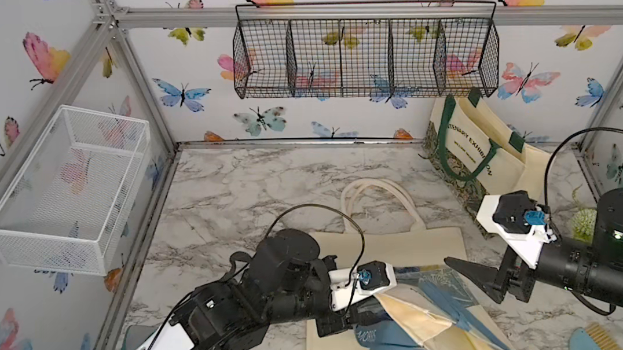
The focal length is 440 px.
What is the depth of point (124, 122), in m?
0.780
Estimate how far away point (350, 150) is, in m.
1.238
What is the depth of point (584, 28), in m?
1.007
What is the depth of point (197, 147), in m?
1.266
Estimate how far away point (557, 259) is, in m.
0.465
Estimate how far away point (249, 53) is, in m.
1.001
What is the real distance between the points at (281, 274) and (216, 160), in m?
0.795
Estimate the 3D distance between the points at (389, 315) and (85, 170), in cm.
73.1
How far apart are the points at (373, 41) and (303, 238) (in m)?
0.608
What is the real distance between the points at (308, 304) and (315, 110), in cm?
72.8
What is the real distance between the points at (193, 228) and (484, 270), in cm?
79.4
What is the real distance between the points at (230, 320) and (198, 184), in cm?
75.7
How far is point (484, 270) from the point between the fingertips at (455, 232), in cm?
8.0
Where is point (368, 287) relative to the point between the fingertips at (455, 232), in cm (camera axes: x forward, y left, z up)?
-1.4, 11.1, -6.7
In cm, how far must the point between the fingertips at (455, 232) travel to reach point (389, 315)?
14.4
